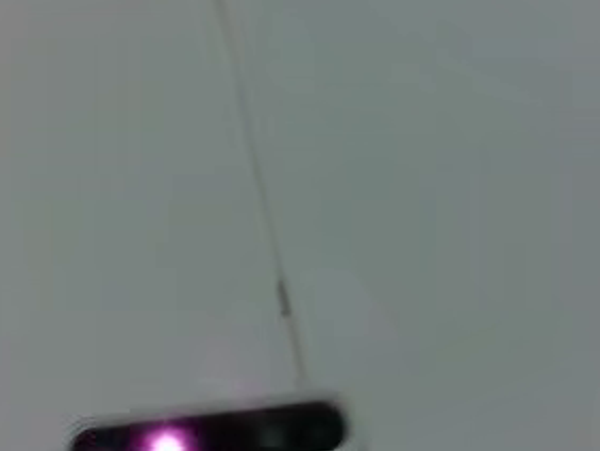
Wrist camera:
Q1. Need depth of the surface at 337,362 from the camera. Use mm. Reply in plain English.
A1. From the lens, the surface at 337,362 is about 775mm away.

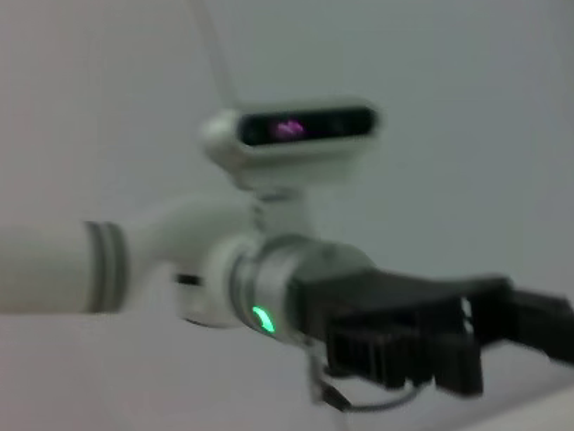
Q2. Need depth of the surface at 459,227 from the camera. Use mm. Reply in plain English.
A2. From the lens, the surface at 459,227 is about 855mm away.

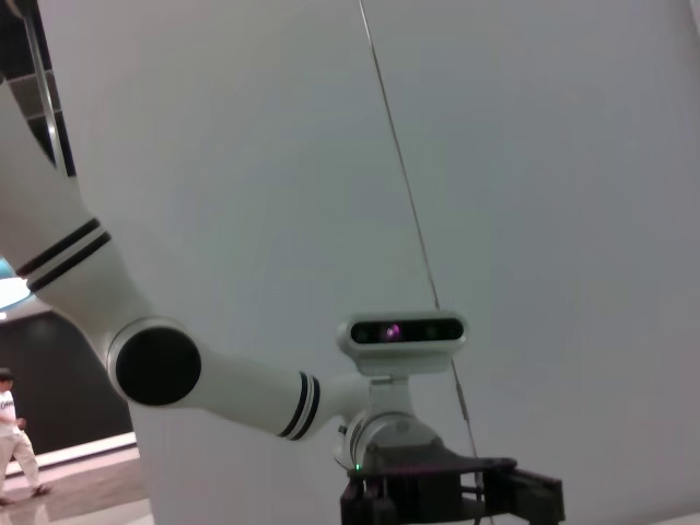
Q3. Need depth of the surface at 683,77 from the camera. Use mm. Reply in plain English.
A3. From the lens, the surface at 683,77 is about 814mm away.

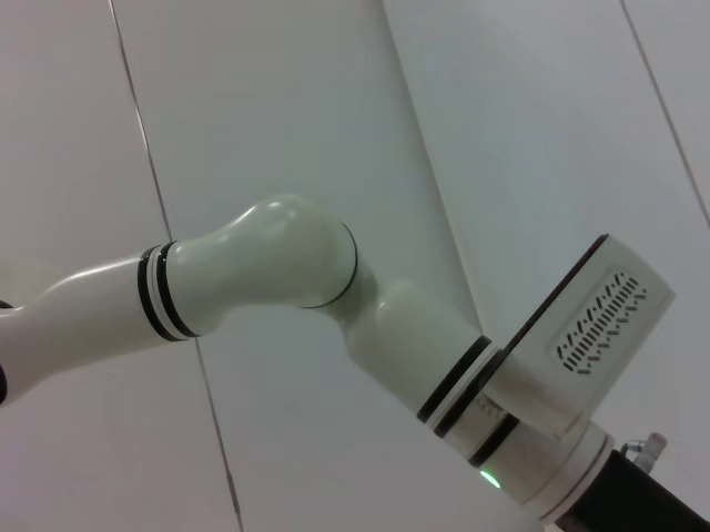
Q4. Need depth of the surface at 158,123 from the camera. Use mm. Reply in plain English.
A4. From the lens, the surface at 158,123 is about 867mm away.

